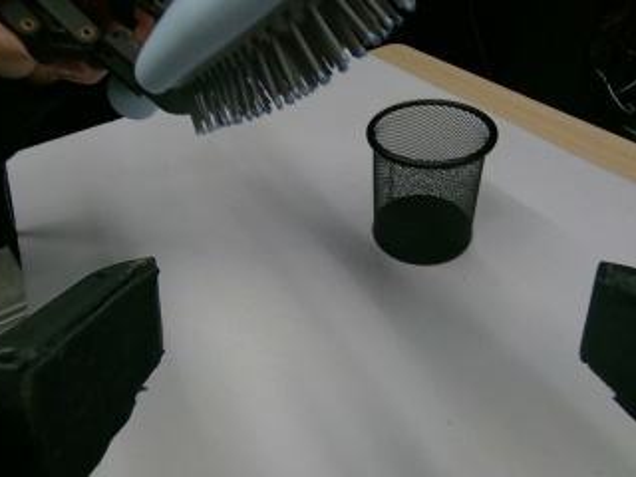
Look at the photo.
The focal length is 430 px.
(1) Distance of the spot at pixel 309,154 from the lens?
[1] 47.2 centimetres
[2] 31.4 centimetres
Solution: [1]
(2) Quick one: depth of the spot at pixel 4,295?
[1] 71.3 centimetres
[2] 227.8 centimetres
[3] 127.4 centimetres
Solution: [3]
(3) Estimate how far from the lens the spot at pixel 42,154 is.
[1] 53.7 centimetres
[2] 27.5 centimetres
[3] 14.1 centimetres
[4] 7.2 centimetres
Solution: [1]
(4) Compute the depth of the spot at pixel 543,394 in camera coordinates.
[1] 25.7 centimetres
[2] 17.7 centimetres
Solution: [1]
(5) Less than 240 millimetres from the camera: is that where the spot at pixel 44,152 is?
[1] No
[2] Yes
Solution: [1]
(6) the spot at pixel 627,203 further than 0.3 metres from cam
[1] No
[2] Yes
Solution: [2]
